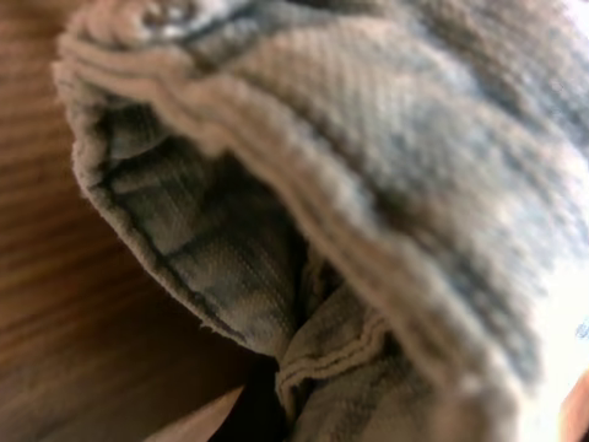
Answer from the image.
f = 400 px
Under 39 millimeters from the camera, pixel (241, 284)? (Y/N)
N.
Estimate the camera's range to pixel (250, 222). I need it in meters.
Approx. 0.084 meters.
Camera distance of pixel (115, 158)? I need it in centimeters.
Approx. 7.0 centimeters.
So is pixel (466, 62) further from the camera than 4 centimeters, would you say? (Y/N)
Y.
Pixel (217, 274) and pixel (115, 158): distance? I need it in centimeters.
Approx. 3.0 centimeters.
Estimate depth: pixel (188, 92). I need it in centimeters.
Approx. 6.7 centimeters.
